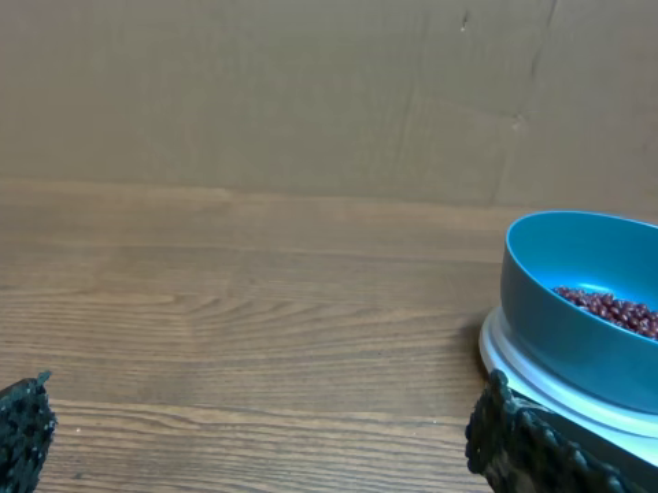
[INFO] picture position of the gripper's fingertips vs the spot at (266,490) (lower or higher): higher
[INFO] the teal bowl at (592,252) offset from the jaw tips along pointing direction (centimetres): 25.1
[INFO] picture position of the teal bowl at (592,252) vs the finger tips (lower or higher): higher
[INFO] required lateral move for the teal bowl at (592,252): right
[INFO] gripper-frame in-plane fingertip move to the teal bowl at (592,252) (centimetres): right: 26.2, down: 8.9
